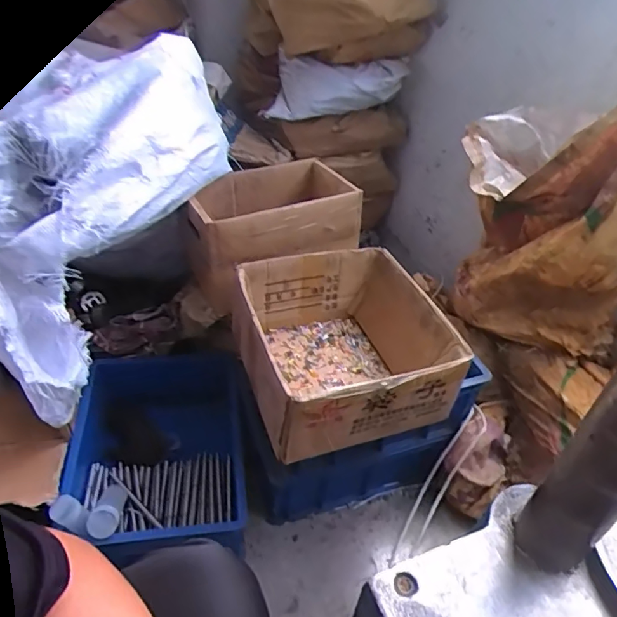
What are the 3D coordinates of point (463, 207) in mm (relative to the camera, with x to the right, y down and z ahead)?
(468, -303, 1530)

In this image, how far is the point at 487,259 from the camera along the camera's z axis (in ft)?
3.913

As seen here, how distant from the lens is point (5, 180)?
75.8cm

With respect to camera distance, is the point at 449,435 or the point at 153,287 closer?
the point at 449,435

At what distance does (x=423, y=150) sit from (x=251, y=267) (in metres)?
0.886

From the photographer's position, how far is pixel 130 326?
40.76 inches

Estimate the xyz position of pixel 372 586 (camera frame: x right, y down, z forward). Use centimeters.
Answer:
(5.8, 25.3, 46.1)

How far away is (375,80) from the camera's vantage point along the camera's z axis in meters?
1.377

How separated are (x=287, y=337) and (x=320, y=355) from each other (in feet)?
0.231

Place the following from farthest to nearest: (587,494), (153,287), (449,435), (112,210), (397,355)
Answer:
(153,287) → (449,435) → (397,355) → (112,210) → (587,494)

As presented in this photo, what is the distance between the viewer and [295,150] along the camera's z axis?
1489 mm

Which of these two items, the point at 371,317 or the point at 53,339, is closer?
the point at 53,339

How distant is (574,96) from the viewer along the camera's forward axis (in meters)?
1.131

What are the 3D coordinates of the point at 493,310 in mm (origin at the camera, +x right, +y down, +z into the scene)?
(389, 5, 1066)

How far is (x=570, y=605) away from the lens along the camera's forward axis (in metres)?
0.463

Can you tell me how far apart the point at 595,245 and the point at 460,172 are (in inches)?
24.74

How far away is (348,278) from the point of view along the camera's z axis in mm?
946

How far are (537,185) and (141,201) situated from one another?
2.285 feet

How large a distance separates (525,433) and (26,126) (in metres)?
0.998

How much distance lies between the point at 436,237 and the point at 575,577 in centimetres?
126.1

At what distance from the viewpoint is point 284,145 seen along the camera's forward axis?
1.490m

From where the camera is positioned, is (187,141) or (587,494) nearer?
(587,494)

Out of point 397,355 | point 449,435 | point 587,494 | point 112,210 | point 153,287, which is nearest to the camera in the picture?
point 587,494
